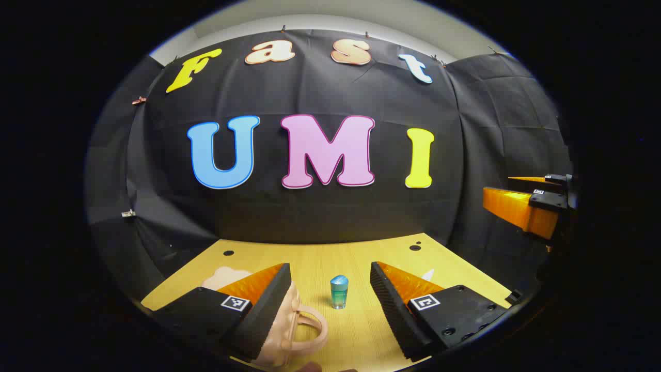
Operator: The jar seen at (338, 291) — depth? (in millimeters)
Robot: 319
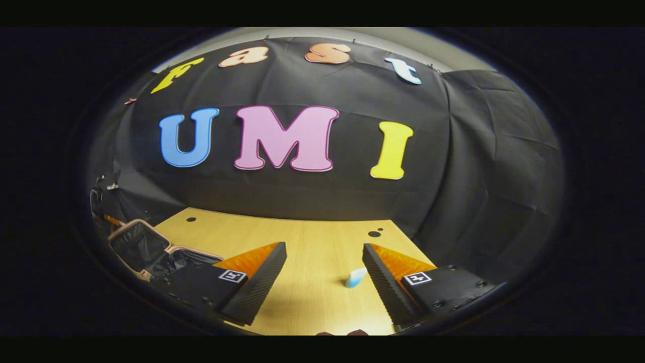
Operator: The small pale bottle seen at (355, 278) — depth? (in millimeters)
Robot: 309
